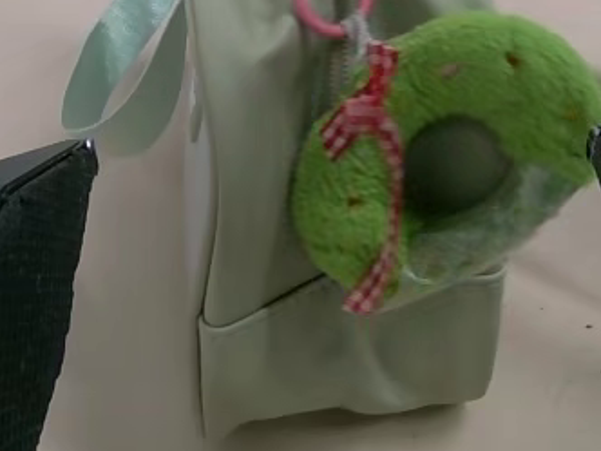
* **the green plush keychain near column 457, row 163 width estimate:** 0.070 m
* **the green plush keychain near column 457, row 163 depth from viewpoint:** 0.154 m
